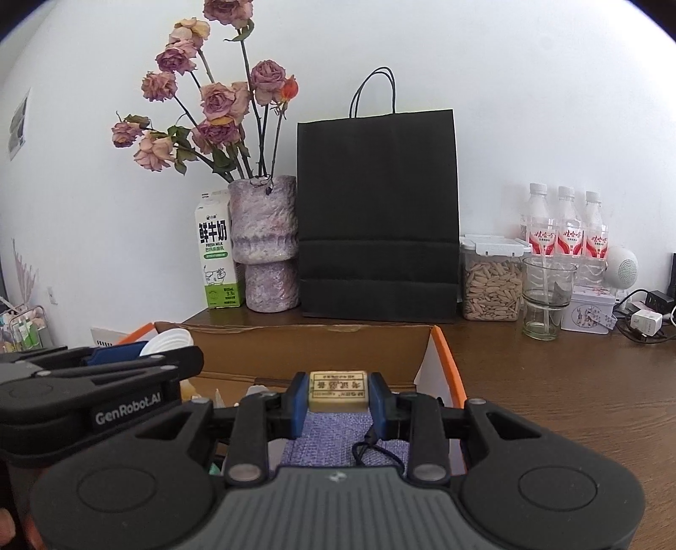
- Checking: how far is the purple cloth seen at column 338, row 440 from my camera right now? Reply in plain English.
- The distance from the camera to the purple cloth seen at column 338, row 440 is 17.5 centimetres.
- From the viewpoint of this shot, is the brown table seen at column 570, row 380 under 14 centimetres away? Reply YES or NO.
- NO
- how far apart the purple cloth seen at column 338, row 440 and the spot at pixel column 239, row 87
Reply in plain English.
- Measured point to point, the purple cloth seen at column 338, row 440 and the spot at pixel column 239, row 87 are 46.9 centimetres apart.
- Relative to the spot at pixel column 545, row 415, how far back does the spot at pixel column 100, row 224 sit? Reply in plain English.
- The spot at pixel column 100, row 224 is farther from the camera than the spot at pixel column 545, row 415 by 53.0 centimetres.
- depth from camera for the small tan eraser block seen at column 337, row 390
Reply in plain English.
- The small tan eraser block seen at column 337, row 390 lies at roughly 12.5 centimetres from the camera.
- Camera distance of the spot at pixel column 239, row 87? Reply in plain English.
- The camera is separated from the spot at pixel column 239, row 87 by 36.7 centimetres.
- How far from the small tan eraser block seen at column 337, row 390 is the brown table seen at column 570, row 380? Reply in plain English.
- The Euclidean distance from the brown table seen at column 570, row 380 to the small tan eraser block seen at column 337, row 390 measures 31.6 centimetres.
